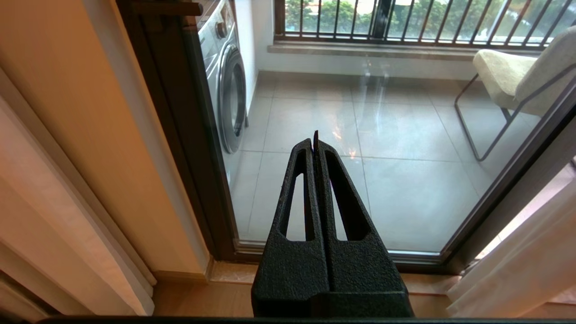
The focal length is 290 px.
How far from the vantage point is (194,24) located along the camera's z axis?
2.297 feet

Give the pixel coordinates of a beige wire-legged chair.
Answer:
[517,76]
